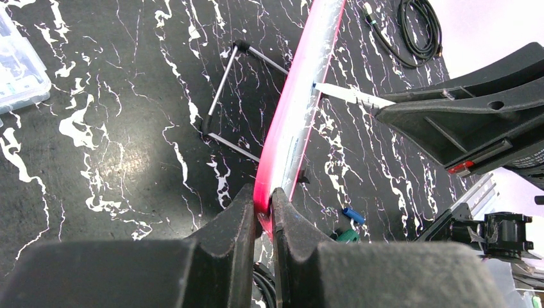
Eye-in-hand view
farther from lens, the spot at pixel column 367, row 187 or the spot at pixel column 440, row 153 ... The spot at pixel column 367, row 187.
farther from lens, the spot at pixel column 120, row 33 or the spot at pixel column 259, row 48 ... The spot at pixel column 259, row 48.
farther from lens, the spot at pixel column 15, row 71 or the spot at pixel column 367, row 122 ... The spot at pixel column 367, row 122.
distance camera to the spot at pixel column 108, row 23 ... 31.0 cm.
